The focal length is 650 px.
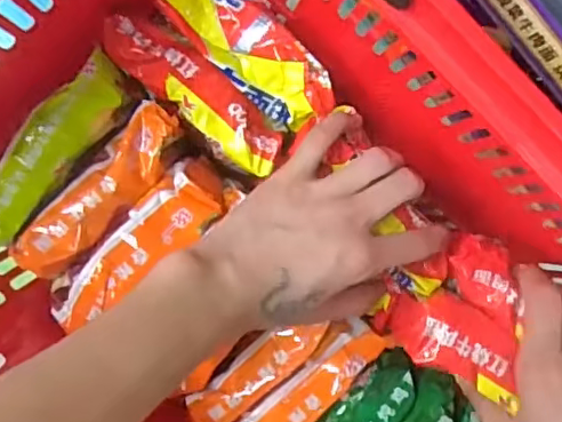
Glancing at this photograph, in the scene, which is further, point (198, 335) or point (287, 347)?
point (287, 347)

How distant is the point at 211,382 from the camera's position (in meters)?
0.436

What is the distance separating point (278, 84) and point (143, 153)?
0.099 meters

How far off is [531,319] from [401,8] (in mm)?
195

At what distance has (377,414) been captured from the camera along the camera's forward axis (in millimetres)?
445

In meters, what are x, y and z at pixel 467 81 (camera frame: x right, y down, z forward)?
(0.098, -0.068, 0.336)

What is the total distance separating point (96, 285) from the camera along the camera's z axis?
16.75 inches

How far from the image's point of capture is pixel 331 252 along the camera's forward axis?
1.210 feet

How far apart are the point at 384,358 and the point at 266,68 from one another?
21.7 centimetres

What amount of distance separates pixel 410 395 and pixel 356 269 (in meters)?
0.135

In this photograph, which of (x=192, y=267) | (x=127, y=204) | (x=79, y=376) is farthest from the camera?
(x=127, y=204)

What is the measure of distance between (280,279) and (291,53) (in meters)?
0.149

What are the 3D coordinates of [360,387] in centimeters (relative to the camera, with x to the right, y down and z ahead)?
(5.5, 12.1, 44.8)

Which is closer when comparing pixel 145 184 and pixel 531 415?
pixel 531 415

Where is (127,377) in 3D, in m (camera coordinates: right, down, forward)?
(-0.069, 0.075, 0.299)

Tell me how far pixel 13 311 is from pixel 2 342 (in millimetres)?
21

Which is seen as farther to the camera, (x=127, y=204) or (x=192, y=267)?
(x=127, y=204)

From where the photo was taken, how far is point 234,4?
0.409 metres

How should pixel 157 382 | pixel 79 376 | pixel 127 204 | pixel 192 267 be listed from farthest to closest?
pixel 127 204 → pixel 192 267 → pixel 157 382 → pixel 79 376

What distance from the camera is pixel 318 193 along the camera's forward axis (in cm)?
38.7

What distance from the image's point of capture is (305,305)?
38.2 centimetres

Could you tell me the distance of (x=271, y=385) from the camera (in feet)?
1.450

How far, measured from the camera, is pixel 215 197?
0.436m
